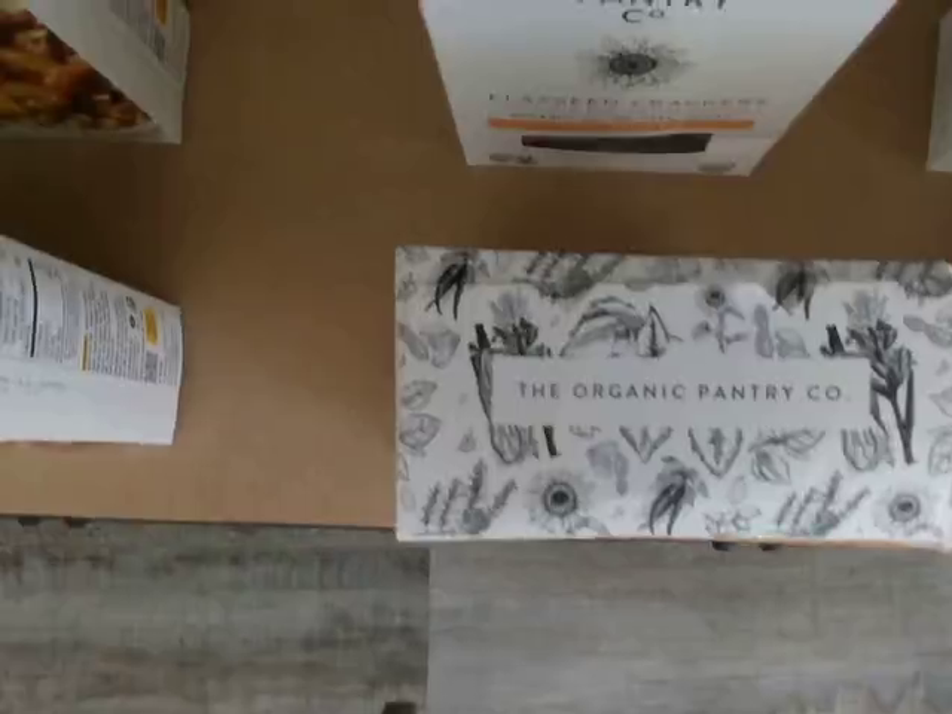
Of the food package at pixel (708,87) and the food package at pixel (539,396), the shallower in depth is the food package at pixel (539,396).
